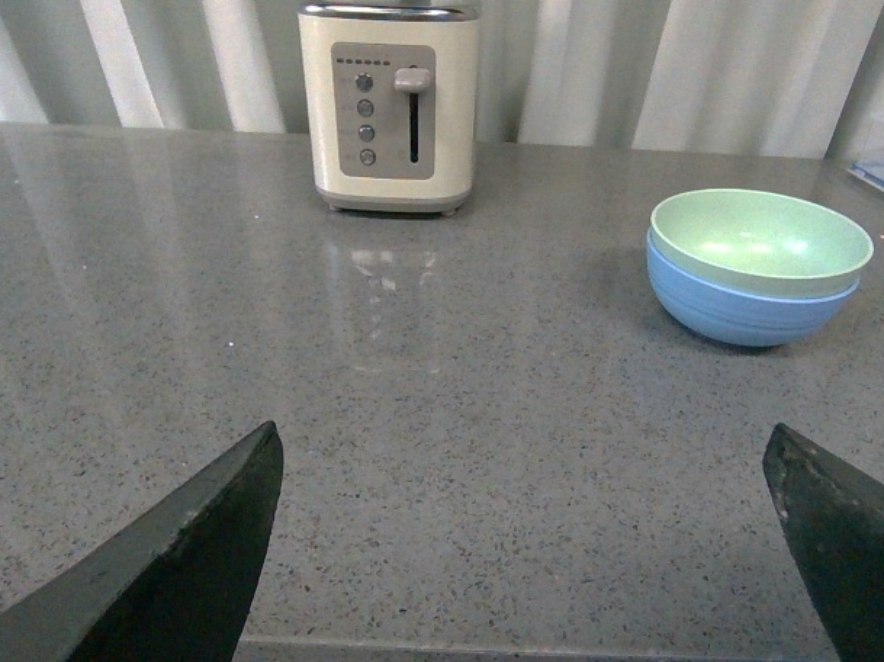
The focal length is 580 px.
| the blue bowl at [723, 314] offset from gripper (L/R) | right 6.0 inches |
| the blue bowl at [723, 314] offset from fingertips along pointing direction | 9.2 inches |
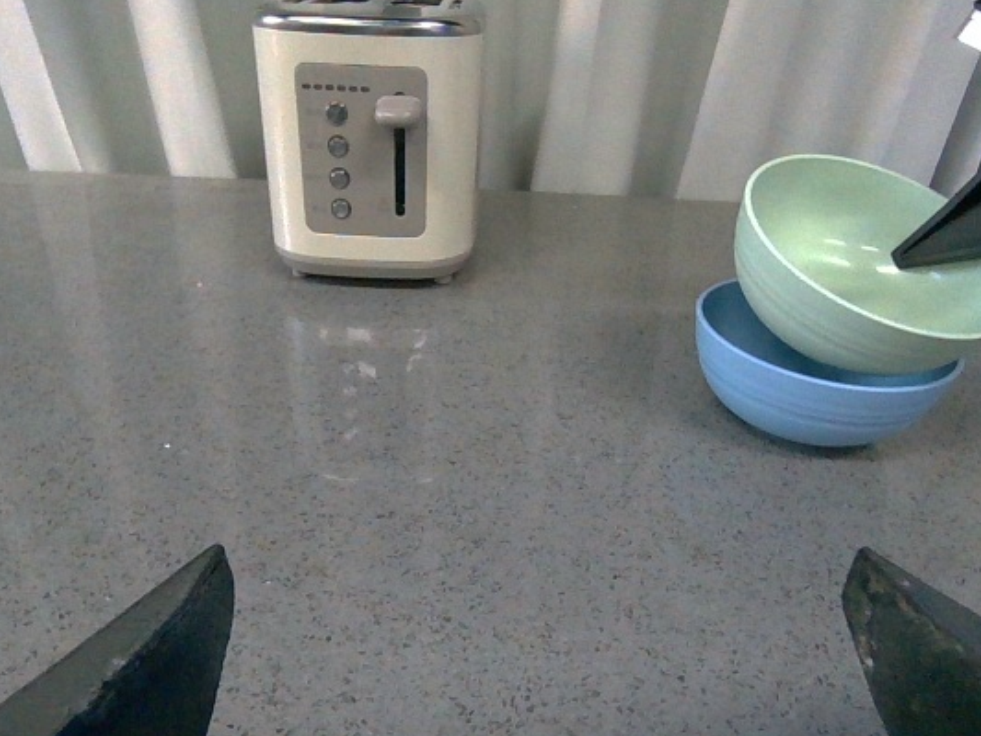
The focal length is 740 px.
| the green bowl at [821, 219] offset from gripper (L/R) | right 7.9 inches |
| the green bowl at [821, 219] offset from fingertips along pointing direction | 13.8 inches |
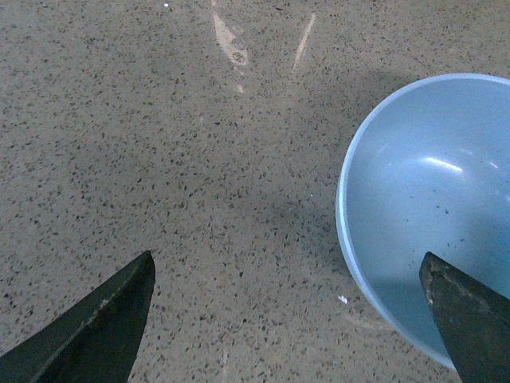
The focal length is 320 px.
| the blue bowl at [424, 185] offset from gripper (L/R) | right 3.8 inches |
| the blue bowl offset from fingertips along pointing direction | 3.7 inches |
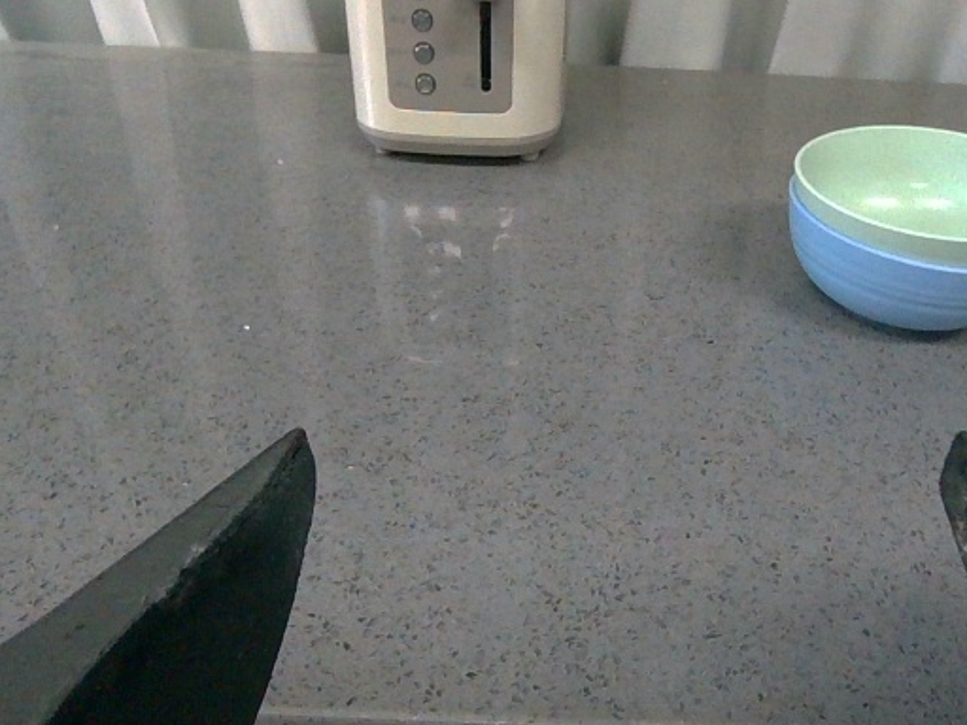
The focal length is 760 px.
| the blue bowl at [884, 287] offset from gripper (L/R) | right 5.9 inches |
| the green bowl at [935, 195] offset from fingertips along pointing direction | 13.2 inches |
